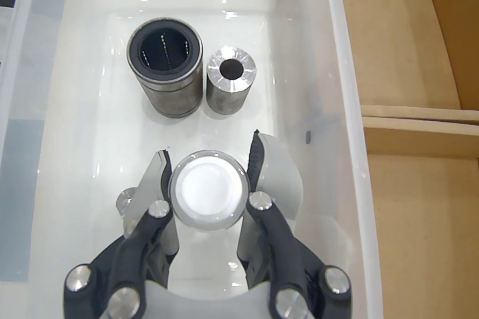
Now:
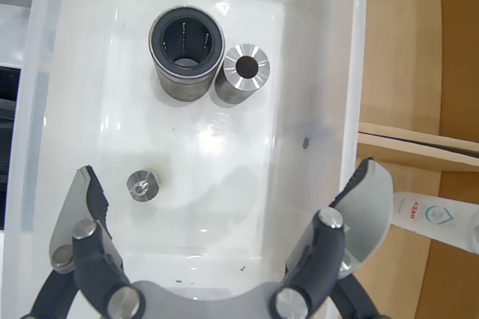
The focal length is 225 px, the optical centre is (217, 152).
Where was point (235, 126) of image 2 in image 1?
[232, 137]
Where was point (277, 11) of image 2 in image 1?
[262, 24]
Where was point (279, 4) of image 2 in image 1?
[262, 16]
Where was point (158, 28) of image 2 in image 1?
[134, 42]
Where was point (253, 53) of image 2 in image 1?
[236, 55]
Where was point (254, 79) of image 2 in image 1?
[241, 80]
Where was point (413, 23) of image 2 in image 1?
[404, 12]
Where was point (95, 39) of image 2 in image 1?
[88, 71]
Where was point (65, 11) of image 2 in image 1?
[47, 37]
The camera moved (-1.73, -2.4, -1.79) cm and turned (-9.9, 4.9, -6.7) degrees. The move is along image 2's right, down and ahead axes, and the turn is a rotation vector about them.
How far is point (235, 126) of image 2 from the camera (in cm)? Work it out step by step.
Match in image 1: (232, 137)
Lens distortion: small
With the camera's turn undone = (232, 137) rotated by (9.9, -4.9, 6.7) degrees = (217, 98)
Disparity in y = 98 - 126 = -28 px
Pixels from centre = 98 - 152 = -54 px
Depth = (focal length · move down - pixels from centre · move ahead) / disparity = (225 · (-2.4) - (-54) · (-1.79)) / (-28) = (-540 - 96.66) / (-28) = -636.66 / (-28) = 22.7 cm
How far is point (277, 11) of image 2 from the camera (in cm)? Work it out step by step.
Match in image 1: (262, 24)
Lens distortion: small
With the camera's turn undone = (262, 24) rotated by (9.9, -4.9, 6.7) degrees = (265, -25)
Disparity in y = -25 - 11 = -36 px
Pixels from centre = -25 - 152 = -177 px
Depth = (focal length · move down - pixels from centre · move ahead) / disparity = (225 · (-2.4) - (-177) · (-1.79)) / (-36) = (-540 - 316.83) / (-36) = -856.83 / (-36) = 23.8 cm
